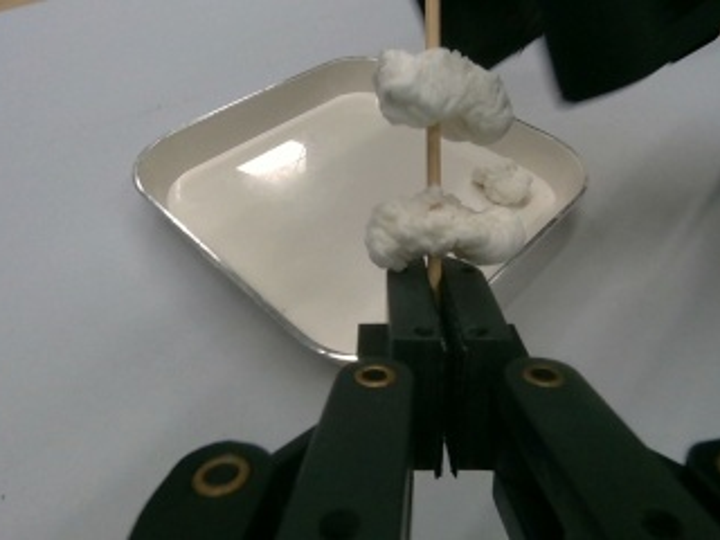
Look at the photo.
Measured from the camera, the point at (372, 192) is 0.219 meters away.
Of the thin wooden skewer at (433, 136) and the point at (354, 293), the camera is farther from the point at (354, 293).
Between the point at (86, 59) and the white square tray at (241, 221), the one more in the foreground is the white square tray at (241, 221).
